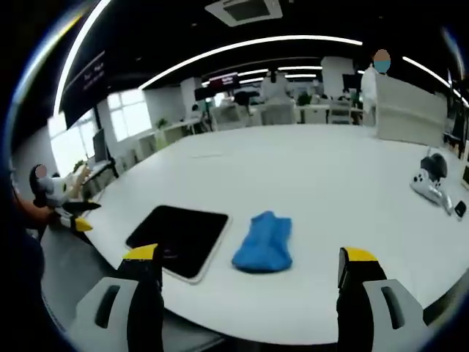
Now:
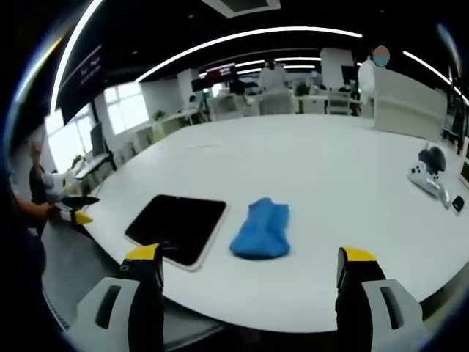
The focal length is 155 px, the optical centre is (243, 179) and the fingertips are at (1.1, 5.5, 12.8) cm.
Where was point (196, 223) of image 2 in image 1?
[198, 235]
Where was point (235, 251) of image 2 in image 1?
[237, 265]
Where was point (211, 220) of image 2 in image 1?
[213, 233]
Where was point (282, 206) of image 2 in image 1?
[285, 220]
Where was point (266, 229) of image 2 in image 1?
[269, 243]
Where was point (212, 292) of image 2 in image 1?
[213, 305]
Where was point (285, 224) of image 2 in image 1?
[287, 238]
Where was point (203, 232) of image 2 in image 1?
[205, 244]
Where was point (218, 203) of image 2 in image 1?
[220, 216]
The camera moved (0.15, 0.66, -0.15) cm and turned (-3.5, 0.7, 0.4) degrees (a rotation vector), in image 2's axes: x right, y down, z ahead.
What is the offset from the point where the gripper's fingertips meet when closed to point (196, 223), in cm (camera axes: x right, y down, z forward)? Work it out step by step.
In image 1: (198, 235)
Lens distortion: small
With the camera's turn undone = (198, 235) rotated by (3.5, -0.7, -0.4) degrees = (197, 225)
Shift in y = 225 − 223 = 2 px, too small to triangulate
Estimated depth ≈ 28.4 cm
Right of the camera ≈ -9.1 cm
Down from the camera ≈ 8.5 cm
Offset = (right, down, depth) − fingertips = (-9.1, 8.5, 28.4) − (1.1, 5.5, 12.8) = (-10.2, 3.0, 15.6) cm
Between the fingers? no
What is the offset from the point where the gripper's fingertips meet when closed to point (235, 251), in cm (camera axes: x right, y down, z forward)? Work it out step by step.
In image 1: (237, 265)
Lens distortion: too large to triangulate
Estimated depth ≈ 21.0 cm
Right of the camera ≈ -1.1 cm
Down from the camera ≈ 10.6 cm
Offset = (right, down, depth) − fingertips = (-1.1, 10.6, 21.0) − (1.1, 5.5, 12.8) = (-2.2, 5.1, 8.2) cm
Between the fingers? no
